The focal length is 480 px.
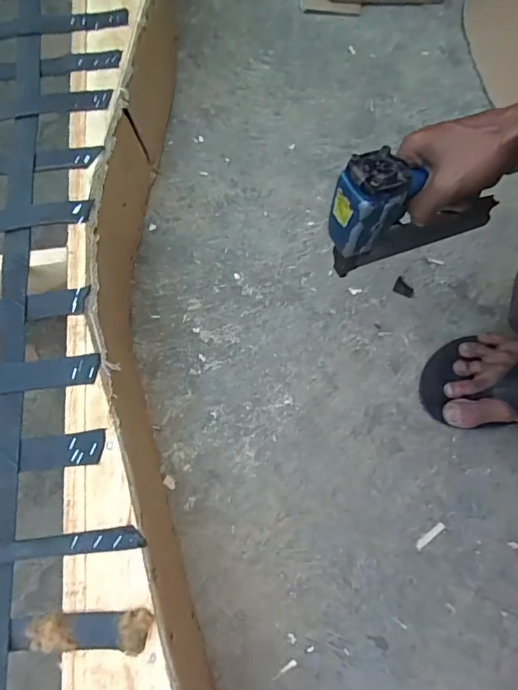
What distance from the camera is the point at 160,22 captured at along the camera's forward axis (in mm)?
754

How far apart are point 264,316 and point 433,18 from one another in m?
0.619

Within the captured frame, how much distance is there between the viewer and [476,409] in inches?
22.85

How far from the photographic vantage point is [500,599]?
21.77 inches

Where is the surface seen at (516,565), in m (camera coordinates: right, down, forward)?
(0.281, 0.240, 0.561)

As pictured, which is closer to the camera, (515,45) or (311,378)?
(311,378)

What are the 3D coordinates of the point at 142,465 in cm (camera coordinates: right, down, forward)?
(-13.9, 13.9, 57.2)

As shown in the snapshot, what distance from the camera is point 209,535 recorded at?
558mm

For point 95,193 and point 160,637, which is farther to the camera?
point 95,193

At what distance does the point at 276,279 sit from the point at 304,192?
146mm

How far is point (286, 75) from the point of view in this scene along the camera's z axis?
0.763 meters

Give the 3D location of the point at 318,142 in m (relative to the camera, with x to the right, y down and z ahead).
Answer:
(0.089, -0.310, 0.725)

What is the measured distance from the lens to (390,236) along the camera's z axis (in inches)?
19.18

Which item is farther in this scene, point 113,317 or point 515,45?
point 515,45

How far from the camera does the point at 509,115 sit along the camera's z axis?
0.389 metres

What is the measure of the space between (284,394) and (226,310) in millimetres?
134

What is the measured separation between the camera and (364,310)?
64.2 centimetres

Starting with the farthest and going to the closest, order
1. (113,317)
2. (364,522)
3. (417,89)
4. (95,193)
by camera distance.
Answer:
(417,89)
(113,317)
(364,522)
(95,193)

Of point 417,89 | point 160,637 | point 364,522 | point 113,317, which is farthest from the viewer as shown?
point 417,89

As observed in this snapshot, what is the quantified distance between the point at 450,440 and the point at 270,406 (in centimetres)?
21.7

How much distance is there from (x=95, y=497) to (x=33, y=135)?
40.2 centimetres

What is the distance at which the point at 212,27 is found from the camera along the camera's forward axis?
2.542ft

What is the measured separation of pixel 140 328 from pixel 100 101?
0.281m
